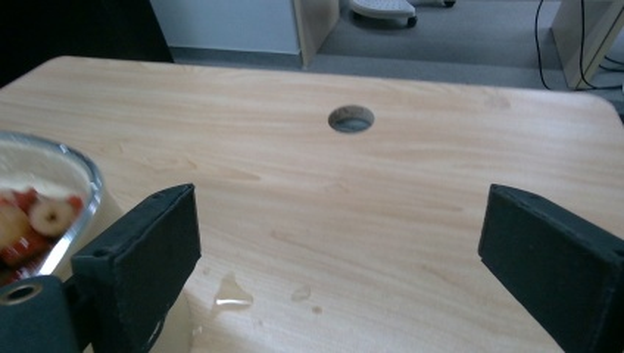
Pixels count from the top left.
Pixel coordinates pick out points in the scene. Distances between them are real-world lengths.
How far apart, point to point, are the spot at column 436, row 233 and the spot at column 499, row 321? Reply in plain English. Answer: Estimated: 6.9 cm.
Next, the distance between the spot at column 334, row 105 and the spot at column 542, row 52. Reply in plain English. Answer: Somewhere around 158.6 cm.
Depth to the spot at column 180, row 88, please. Reply in plain English. Answer: Looks like 43.1 cm.
does the camera sit more than 70 cm from the spot at column 334, row 105
(yes/no) Answer: no
Does the spot at column 449, row 68 lie beyond 83 cm of the camera? (yes/no) Answer: yes
